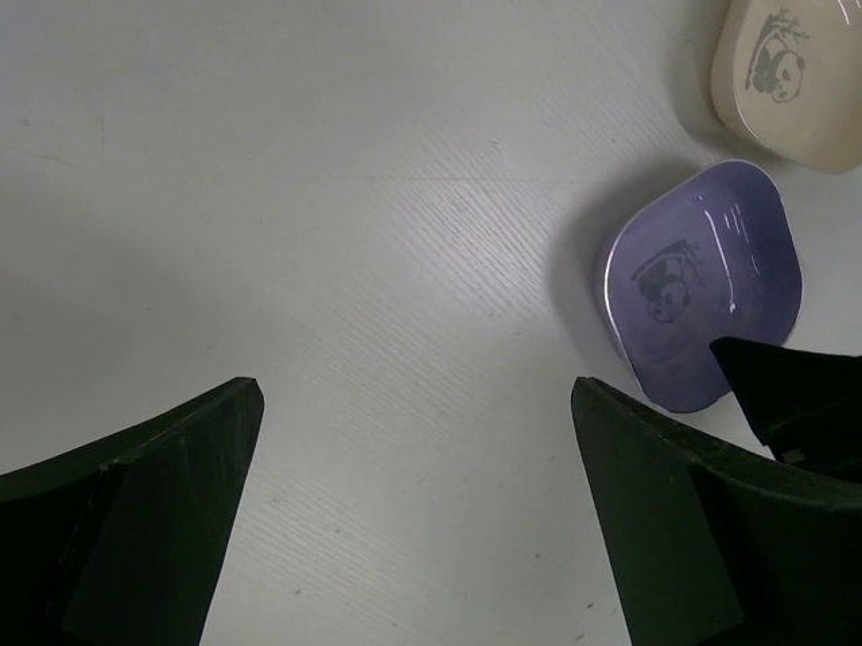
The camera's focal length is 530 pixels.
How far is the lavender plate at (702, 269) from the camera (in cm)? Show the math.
Real span ≈ 13.0 cm
Edge pixels: (620, 341), (791, 235)
Apparent span = sqrt((791 - 620)^2 + (341 - 235)^2) = 201 px
Distance from the camera = focal length * real span / apparent span = 530 * 13.0 / 201 = 34.3 cm
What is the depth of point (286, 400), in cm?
29.2
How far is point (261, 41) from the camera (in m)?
0.255
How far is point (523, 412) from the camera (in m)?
0.341
